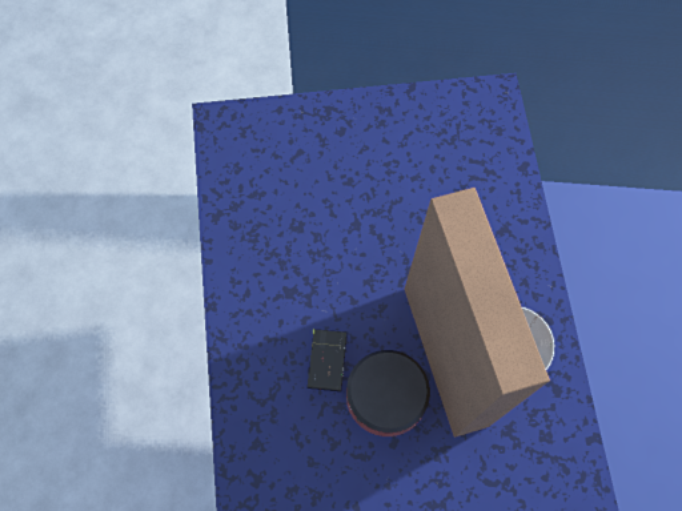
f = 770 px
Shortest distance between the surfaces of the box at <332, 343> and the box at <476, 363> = 0.076 meters
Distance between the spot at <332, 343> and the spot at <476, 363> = 0.227 meters
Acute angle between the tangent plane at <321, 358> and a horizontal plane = 0°
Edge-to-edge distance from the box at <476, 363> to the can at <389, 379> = 0.012 meters
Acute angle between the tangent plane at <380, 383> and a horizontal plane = 0°
